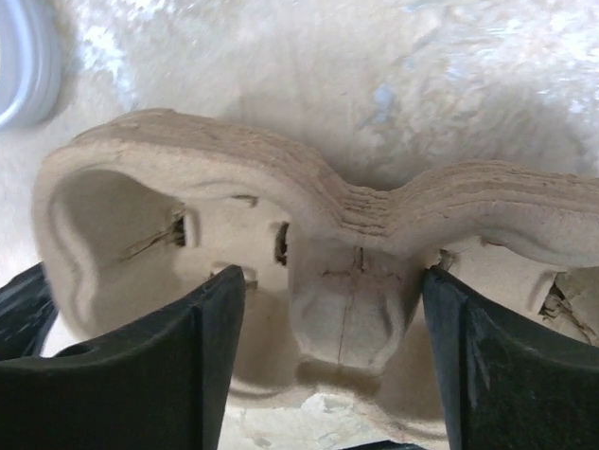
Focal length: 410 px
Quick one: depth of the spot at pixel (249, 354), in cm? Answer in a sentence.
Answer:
The spot at pixel (249, 354) is at a depth of 15.2 centimetres.
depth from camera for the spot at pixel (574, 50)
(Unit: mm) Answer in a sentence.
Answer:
In this image, the depth of the spot at pixel (574, 50) is roughly 138 millimetres.
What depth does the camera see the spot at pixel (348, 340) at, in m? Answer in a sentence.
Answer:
Seen from the camera, the spot at pixel (348, 340) lies at a depth of 0.125 metres.
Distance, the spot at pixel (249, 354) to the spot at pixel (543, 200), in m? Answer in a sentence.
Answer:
The Euclidean distance from the spot at pixel (249, 354) to the spot at pixel (543, 200) measures 0.110 metres.
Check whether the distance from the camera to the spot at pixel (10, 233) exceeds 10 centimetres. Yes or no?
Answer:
Yes
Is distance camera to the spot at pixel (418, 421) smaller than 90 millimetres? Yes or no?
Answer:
No
